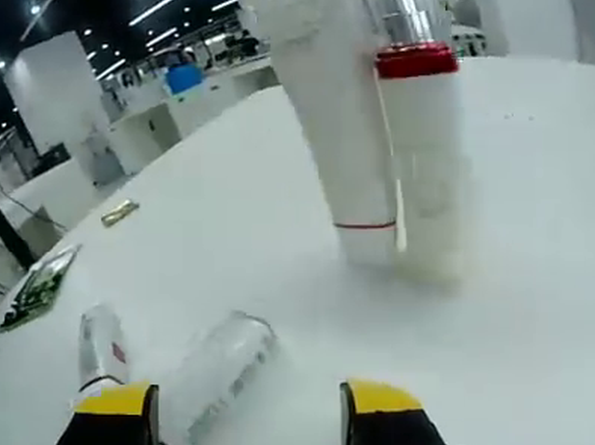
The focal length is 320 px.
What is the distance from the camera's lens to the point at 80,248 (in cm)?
38.4

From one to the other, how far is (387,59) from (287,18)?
5.1 cm

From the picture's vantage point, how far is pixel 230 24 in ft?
16.809

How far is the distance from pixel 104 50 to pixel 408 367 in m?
6.379

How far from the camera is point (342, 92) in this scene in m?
0.143

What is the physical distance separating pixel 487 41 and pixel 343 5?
277.1 centimetres

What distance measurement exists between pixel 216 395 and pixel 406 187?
0.430 ft

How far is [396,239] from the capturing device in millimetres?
190

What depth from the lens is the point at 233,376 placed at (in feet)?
0.435

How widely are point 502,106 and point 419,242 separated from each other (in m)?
0.371

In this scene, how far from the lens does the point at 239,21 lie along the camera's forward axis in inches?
202.07

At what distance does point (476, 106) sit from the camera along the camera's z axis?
399mm

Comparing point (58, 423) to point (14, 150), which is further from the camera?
point (14, 150)

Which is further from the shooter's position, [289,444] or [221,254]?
[221,254]

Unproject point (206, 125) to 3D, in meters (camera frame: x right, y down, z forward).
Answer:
(-0.233, -0.259, 0.791)

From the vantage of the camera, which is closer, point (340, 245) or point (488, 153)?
point (340, 245)

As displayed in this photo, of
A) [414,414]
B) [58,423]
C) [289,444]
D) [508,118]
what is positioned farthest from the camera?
[508,118]

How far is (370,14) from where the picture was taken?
0.398 ft

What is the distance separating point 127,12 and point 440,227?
6.071 m

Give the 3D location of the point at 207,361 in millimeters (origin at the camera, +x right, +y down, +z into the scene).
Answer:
(-42, 67, 140)

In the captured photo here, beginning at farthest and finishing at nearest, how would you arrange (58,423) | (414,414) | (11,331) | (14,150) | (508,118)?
(14,150) → (508,118) → (11,331) → (58,423) → (414,414)

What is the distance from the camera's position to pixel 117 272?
291mm

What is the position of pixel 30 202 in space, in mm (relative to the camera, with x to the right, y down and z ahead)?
(-1527, -150, 1379)
